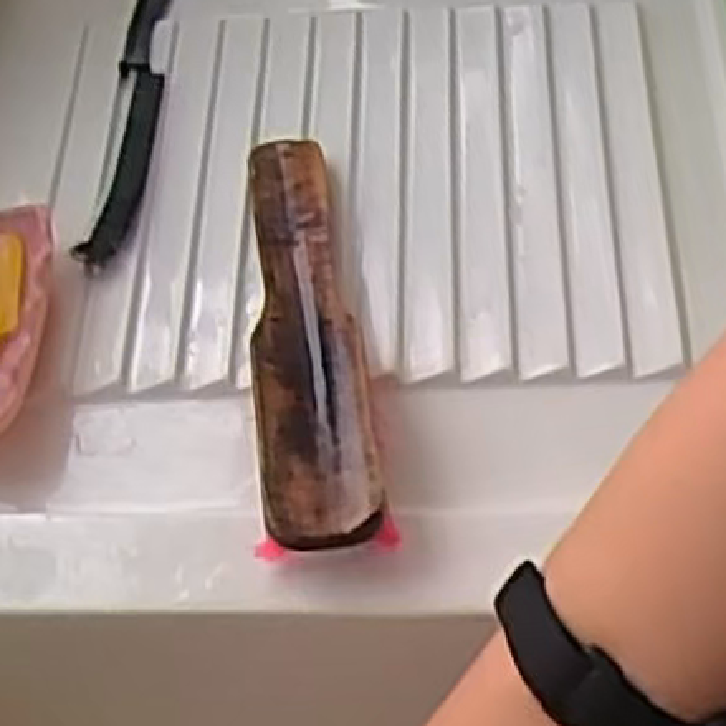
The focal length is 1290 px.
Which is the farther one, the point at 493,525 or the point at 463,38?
the point at 463,38

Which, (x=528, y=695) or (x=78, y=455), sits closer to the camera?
(x=528, y=695)

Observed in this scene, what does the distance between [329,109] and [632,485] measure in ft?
1.317

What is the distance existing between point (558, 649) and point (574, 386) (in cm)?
17.4

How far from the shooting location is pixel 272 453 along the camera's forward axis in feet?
1.685

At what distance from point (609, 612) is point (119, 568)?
0.214 m

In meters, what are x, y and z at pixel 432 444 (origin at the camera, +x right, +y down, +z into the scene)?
(0.029, 0.034, 0.550)

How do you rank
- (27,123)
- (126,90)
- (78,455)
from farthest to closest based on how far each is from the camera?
(27,123), (126,90), (78,455)

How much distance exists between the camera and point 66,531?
1.781 feet

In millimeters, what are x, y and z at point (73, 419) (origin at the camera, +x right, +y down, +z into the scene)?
(-129, 25, 586)

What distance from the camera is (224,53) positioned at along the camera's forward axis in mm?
703

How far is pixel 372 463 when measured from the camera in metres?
0.508

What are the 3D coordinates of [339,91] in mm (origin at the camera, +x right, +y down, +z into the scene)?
(-13, -157, 739)

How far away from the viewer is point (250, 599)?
20.43 inches

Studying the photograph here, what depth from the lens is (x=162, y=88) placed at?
67.5 cm

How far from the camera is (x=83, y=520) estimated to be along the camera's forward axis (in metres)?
0.545

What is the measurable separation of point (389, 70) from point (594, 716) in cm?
42.3

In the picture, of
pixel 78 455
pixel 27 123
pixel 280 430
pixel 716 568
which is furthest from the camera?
pixel 27 123

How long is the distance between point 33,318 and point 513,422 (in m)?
0.218

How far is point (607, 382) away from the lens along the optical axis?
0.564 metres

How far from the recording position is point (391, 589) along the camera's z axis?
1.688 ft

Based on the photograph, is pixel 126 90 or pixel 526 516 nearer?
pixel 526 516

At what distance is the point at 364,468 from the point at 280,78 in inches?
12.03
